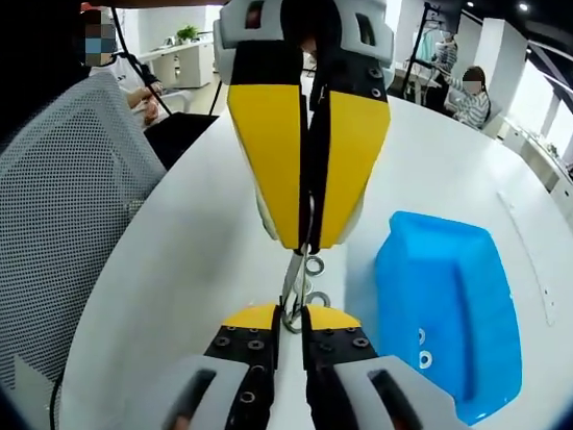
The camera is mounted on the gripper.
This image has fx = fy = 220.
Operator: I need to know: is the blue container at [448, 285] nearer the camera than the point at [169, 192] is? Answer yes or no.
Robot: yes
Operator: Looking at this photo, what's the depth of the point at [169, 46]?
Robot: 2.286 meters
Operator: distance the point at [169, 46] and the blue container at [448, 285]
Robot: 3.932 meters
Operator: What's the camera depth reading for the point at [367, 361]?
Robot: 0.057 meters
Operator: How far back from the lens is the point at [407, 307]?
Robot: 0.110 meters
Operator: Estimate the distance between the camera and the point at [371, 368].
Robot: 0.053 meters
